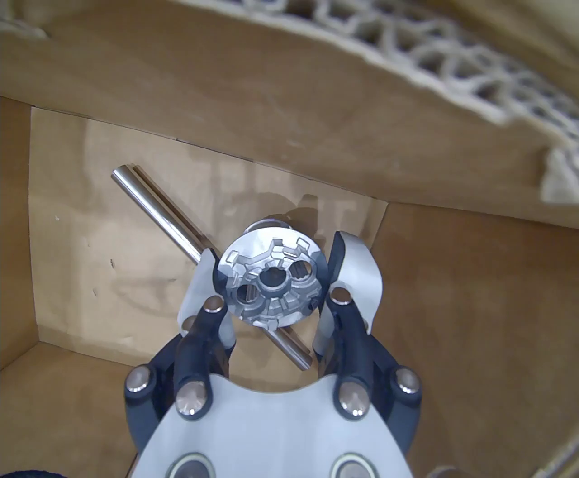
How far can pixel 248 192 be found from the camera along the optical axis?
6.61 inches

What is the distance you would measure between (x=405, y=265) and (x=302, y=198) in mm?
86

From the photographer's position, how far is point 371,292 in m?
0.09

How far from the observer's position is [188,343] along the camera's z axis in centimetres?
7.2

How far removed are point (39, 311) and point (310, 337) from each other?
0.25m

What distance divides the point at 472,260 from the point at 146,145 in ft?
0.69

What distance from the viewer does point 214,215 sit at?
0.17 metres

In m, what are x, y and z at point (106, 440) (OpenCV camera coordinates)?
(-0.127, 0.143, 0.150)

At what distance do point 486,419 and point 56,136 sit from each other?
0.966ft

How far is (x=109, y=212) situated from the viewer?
0.17 metres

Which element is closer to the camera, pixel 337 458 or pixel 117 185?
pixel 337 458

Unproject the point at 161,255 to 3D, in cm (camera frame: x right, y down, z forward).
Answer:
(-9.9, 1.1, 18.0)

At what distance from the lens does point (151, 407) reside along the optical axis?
0.203 ft

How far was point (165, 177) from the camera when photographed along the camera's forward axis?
16.3 centimetres

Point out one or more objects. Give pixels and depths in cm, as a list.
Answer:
- round metal disc (271, 283): 11.4 cm
- steel rod (154, 199): 15.9 cm

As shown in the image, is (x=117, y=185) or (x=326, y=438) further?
(x=117, y=185)

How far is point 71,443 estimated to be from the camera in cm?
14.0
